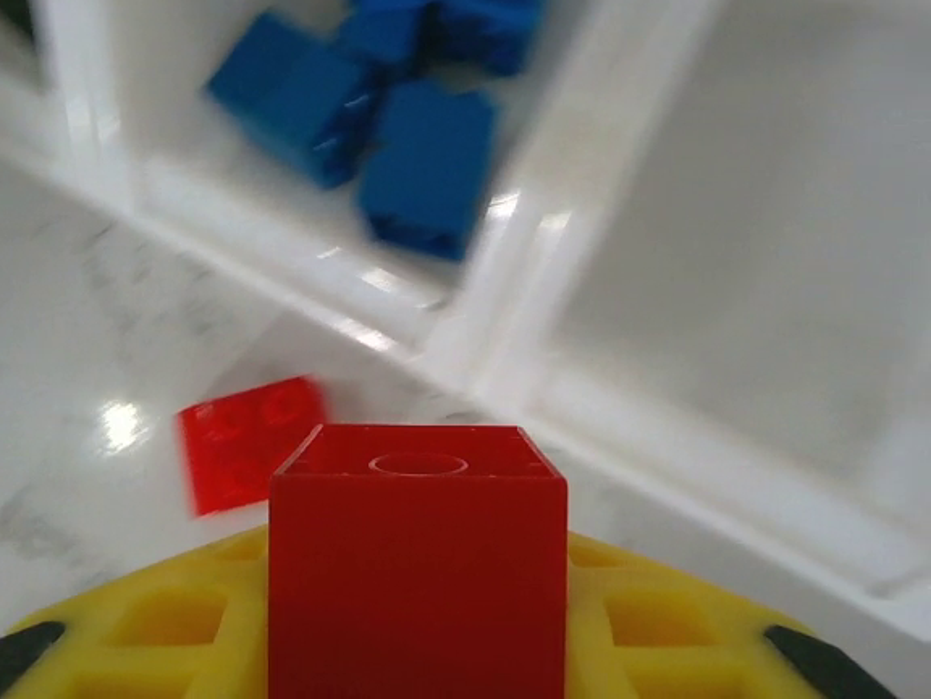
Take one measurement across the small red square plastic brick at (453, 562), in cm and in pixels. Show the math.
Physical size ≈ 2.9 cm
Endpoints: (270, 562), (566, 562)
Apparent size = 566 - 270 = 296 px
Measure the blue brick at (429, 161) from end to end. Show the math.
Physical size ≈ 4.4 cm
Endpoints: (405, 246), (450, 94)
Apparent size = √((450 - 405)² + (246 - 94)²) = 159 px
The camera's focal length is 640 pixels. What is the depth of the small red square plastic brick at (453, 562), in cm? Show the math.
Depth = focal length × physical size / apparent size = 640 × 2.9 / 296 = 6.3 cm
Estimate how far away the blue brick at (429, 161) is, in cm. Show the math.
Depth = focal length × physical size / apparent size = 640 × 4.4 / 159 = 17.7 cm
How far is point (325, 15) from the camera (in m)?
0.220
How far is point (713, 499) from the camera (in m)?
0.149
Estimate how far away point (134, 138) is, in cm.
16.8
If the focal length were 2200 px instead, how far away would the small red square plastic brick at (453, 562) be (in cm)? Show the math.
Depth = focal length × physical size / apparent size = 2200 × 2.9 / 296 = 21.6 cm
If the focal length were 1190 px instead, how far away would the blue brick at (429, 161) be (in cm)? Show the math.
Depth = focal length × physical size / apparent size = 1190 × 4.4 / 159 = 32.9 cm
